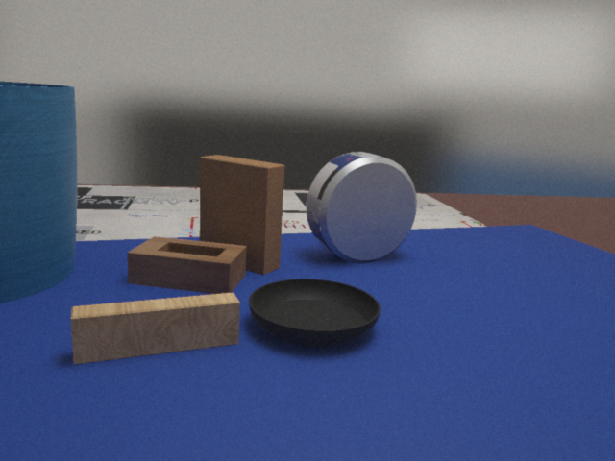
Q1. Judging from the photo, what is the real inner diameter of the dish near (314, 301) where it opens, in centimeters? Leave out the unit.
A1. 7.2

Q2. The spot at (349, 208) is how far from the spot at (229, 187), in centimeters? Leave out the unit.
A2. 9.0

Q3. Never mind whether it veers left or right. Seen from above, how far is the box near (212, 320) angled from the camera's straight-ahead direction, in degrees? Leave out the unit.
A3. 67

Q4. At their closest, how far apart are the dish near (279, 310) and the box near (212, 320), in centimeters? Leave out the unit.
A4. 1.0

